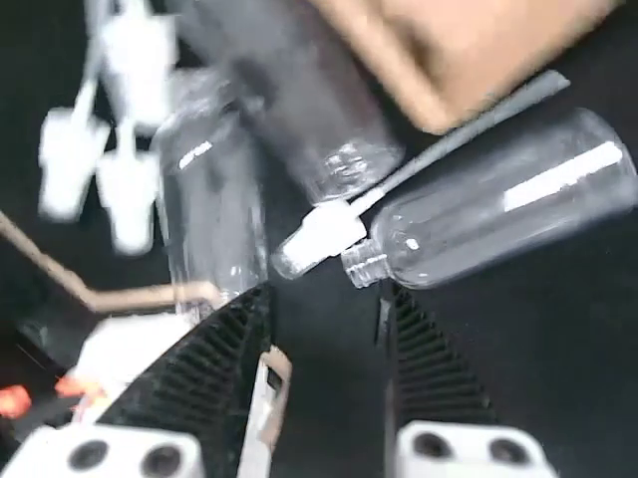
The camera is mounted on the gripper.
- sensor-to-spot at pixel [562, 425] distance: 0.263 m
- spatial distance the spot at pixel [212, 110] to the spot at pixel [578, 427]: 0.267 m
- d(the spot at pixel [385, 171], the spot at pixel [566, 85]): 0.080 m
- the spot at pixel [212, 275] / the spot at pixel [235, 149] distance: 0.063 m
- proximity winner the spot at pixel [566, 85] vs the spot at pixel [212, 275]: the spot at pixel [566, 85]
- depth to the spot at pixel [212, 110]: 0.183 m
